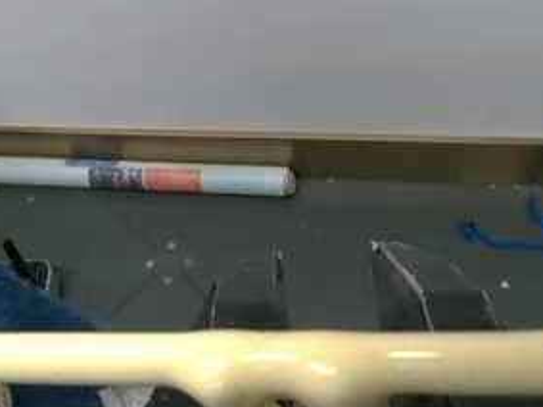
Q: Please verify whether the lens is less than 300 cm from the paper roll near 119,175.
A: yes
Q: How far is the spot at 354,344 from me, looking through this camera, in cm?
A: 6.4
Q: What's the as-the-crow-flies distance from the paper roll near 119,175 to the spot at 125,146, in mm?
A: 50
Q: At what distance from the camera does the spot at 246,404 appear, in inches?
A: 2.5
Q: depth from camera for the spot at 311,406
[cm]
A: 6.4
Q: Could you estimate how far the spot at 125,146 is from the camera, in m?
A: 1.257
